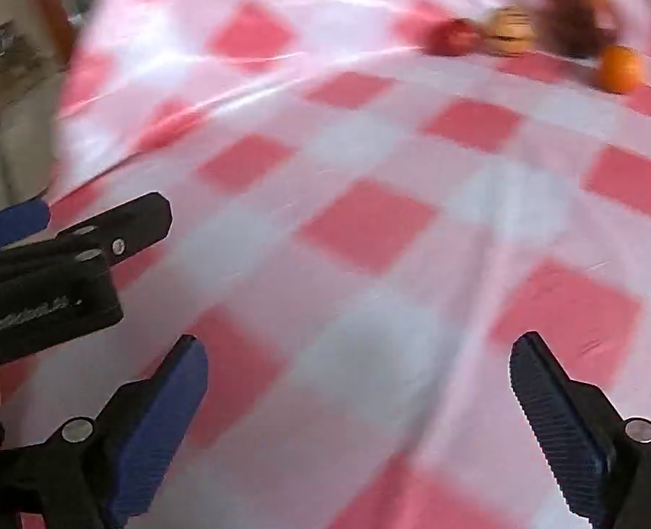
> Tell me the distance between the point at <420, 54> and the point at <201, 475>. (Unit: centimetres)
My estimate is 36.4 cm.
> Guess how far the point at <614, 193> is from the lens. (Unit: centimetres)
Around 20.2 cm.
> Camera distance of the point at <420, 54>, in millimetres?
It's about 359 mm away.
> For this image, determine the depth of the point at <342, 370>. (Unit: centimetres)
Depth: 17.6 cm.
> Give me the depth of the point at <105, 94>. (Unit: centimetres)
It's 31.0 cm away.
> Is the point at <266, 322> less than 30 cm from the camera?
Yes.
